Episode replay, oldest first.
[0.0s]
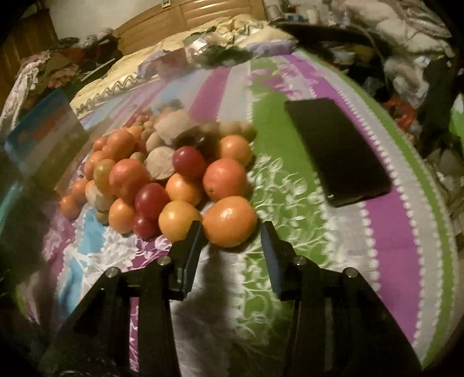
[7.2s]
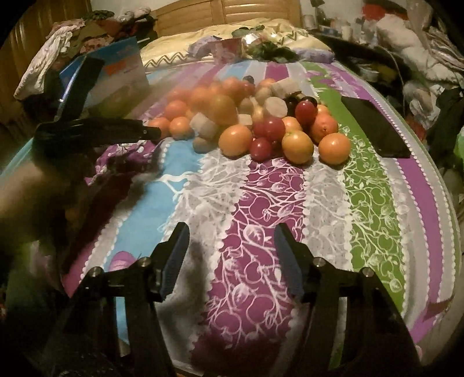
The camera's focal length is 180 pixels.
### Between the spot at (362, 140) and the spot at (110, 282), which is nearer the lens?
The spot at (110, 282).

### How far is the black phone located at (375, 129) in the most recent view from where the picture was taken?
0.195 metres.

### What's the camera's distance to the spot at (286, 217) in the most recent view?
0.145 metres.

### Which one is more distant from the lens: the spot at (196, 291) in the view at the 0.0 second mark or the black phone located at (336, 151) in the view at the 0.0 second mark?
The black phone located at (336, 151) in the view at the 0.0 second mark.

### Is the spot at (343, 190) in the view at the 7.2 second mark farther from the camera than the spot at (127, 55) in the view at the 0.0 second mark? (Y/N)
N.

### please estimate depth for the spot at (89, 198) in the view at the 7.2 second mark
0.194 metres.

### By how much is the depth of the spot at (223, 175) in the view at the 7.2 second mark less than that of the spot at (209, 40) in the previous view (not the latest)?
0.301 metres.

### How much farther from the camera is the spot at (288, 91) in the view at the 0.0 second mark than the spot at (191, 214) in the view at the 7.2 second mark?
0.086 metres.

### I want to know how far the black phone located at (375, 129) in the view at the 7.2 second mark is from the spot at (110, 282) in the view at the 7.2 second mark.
0.339 metres.

